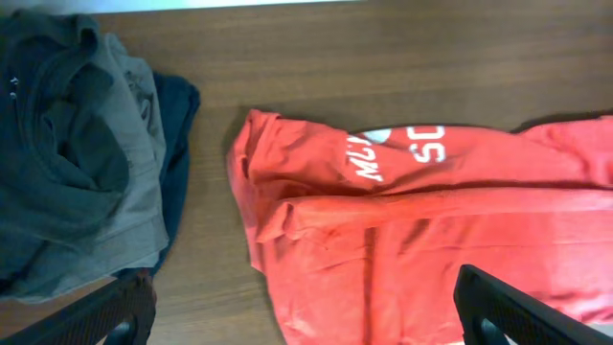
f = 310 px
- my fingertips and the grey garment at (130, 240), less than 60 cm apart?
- Yep
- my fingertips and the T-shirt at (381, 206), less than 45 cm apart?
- Yep
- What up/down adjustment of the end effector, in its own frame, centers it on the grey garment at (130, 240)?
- Down: 13.4 cm
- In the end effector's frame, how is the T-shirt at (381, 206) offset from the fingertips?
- Right: 9.7 cm, down: 14.5 cm and forward: 27.4 cm
